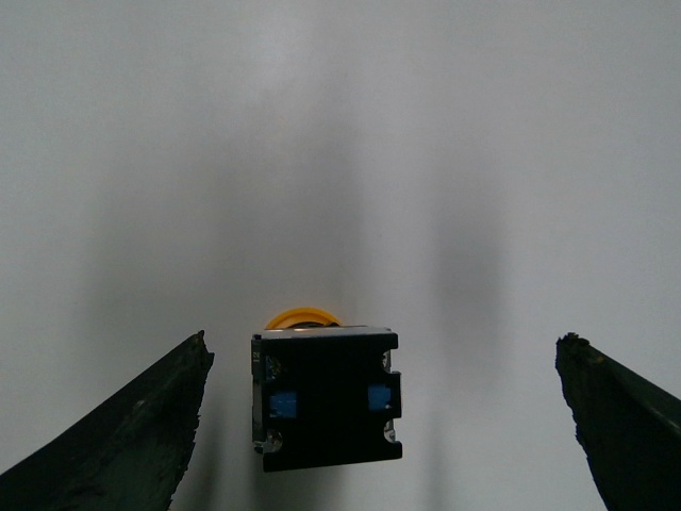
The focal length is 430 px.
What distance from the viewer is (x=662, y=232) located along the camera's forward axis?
213 millimetres

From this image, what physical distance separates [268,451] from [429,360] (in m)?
0.10

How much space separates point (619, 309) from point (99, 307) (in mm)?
227

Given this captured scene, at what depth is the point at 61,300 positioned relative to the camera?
15.4cm

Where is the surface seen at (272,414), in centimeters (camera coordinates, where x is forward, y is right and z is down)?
(9.4, -1.5, 3.4)

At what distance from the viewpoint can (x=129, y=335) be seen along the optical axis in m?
0.16

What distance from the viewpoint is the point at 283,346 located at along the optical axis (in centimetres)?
9.6

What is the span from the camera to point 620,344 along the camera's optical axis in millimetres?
199

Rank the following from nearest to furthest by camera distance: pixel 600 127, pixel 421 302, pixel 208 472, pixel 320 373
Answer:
pixel 320 373 → pixel 208 472 → pixel 421 302 → pixel 600 127

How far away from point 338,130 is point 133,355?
0.12 meters

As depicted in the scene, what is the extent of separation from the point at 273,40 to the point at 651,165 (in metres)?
0.20

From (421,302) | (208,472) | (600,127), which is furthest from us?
(600,127)

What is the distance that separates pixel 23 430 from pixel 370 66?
19.7cm

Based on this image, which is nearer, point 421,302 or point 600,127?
point 421,302

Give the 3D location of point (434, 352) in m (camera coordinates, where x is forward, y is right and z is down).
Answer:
(0.179, 0.040, 0.038)

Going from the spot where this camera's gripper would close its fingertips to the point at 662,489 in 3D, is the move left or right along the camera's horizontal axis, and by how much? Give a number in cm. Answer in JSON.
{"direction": "right", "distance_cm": 4.5}

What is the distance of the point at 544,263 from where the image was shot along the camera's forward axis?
0.20 metres

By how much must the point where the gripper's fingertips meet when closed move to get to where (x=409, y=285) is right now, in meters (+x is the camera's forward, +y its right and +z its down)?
(0.080, 0.020, -0.011)

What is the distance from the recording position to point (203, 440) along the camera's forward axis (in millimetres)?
156

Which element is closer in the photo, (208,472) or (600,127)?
(208,472)

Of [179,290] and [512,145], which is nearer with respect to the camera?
[179,290]

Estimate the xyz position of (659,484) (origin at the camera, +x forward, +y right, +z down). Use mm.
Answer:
(71, 54, 38)

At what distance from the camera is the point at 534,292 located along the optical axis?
0.634ft

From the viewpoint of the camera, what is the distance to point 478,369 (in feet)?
0.60

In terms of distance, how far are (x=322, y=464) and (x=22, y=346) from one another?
0.12 m

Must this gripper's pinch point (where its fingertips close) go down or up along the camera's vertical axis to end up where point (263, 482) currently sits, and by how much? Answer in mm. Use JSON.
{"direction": "down", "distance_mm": 61}

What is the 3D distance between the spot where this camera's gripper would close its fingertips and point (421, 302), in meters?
0.08
